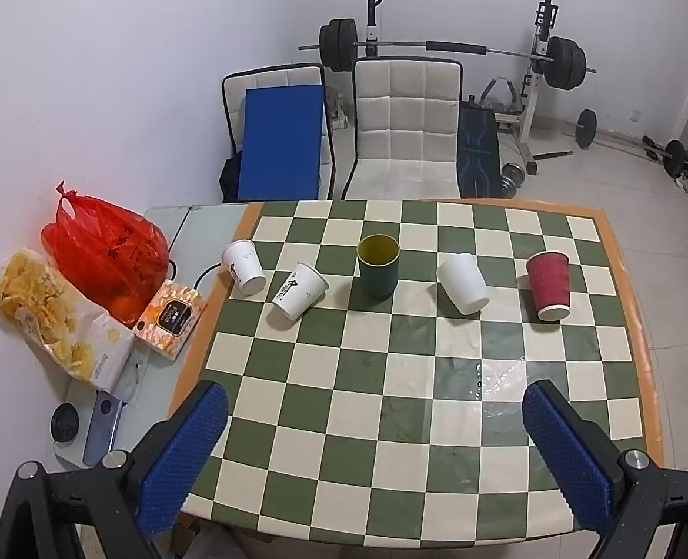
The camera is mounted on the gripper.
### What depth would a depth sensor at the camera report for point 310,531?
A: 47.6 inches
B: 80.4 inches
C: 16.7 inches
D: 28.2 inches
C

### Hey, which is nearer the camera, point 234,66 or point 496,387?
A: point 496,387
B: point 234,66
A

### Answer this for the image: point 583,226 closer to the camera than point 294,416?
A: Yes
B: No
B

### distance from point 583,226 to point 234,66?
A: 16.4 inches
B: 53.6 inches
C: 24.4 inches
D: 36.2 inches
B

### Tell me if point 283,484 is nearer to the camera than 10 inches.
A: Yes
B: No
B

